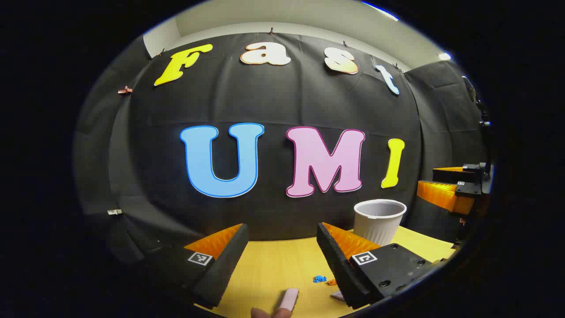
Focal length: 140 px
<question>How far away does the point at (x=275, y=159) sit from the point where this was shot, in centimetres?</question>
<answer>I'd say 50 centimetres.</answer>
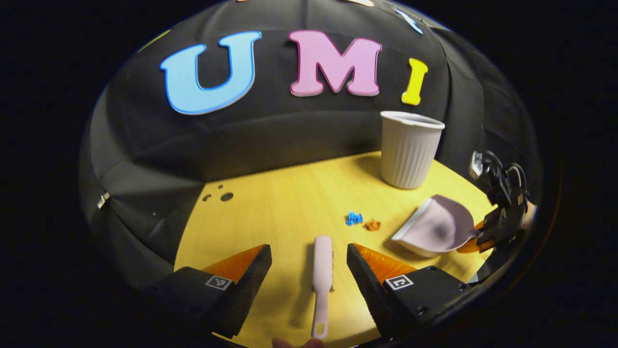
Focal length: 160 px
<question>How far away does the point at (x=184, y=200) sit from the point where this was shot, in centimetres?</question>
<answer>I'd say 50 centimetres.</answer>
